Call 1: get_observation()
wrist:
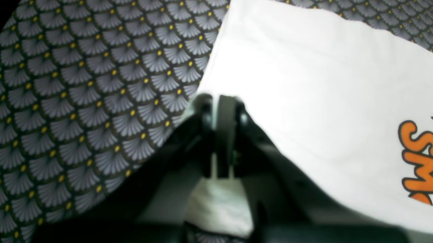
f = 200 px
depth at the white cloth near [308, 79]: 24.1 cm.
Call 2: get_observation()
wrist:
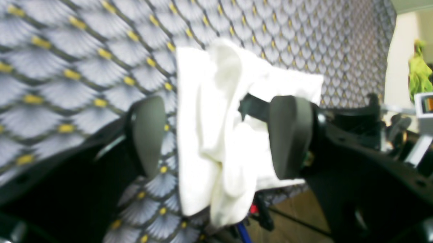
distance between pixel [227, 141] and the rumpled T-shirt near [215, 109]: 3.5 cm.
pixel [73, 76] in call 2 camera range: 14.7 cm.
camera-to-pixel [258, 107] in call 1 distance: 22.6 cm.
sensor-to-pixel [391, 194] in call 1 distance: 21.0 cm.
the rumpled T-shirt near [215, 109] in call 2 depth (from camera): 19.8 cm.
